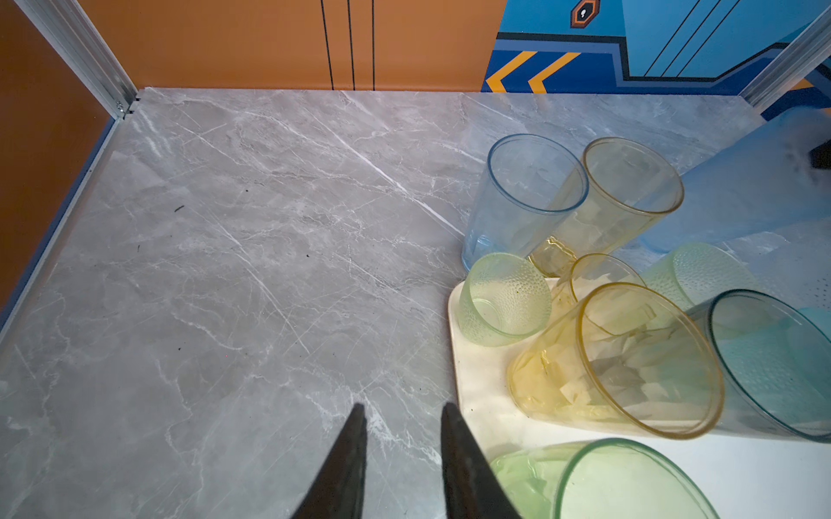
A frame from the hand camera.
| the tray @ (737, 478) alignment move from the gripper's centerline | right 12.1 inches / down 8.0 inches |
| TCP approach offset of the tray | 3.5 inches |
